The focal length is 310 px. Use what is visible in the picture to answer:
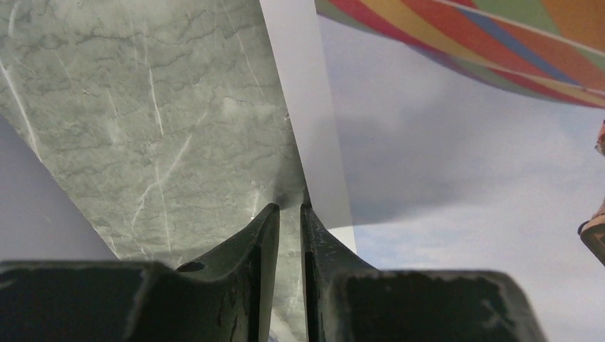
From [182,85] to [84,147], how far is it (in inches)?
3.10

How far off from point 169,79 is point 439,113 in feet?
0.341

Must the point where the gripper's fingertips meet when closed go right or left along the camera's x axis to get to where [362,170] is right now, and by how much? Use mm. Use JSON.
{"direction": "right", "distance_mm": 31}

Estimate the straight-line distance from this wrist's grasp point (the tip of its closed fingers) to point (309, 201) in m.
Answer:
0.011

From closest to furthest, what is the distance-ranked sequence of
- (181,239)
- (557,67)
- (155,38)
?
(557,67) < (155,38) < (181,239)

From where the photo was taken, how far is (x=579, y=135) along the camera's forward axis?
102mm

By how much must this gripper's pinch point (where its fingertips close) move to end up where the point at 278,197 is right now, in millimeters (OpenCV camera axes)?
(-5, -6, 1)

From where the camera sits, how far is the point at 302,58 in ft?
0.347

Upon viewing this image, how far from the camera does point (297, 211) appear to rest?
15.3cm

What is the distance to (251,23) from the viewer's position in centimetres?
10.3

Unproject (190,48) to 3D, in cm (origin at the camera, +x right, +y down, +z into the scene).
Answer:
(-4.1, -4.6, 11.3)

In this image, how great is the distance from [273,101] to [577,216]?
0.128 metres

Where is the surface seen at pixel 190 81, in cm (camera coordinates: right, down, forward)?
(-4.4, -3.6, 12.2)

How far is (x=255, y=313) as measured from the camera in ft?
0.253

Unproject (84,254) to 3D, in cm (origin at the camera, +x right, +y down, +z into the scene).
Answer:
(-15.8, 6.0, 22.2)

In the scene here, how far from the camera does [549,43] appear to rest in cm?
8.8

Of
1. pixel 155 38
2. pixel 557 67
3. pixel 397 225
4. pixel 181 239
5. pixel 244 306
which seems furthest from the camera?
pixel 181 239

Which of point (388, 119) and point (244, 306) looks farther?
point (388, 119)

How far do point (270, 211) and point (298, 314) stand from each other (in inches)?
4.86

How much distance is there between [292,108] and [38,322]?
0.099m

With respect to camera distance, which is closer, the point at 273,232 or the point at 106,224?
the point at 273,232

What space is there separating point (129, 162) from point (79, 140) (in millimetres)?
28

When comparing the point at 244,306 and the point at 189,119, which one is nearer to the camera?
the point at 244,306

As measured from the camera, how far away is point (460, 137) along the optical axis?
0.363 ft

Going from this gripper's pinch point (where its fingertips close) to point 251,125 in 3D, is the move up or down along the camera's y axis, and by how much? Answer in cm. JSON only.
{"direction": "up", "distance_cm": 3.7}

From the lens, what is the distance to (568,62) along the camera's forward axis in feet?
0.295

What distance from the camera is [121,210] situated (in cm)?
18.8
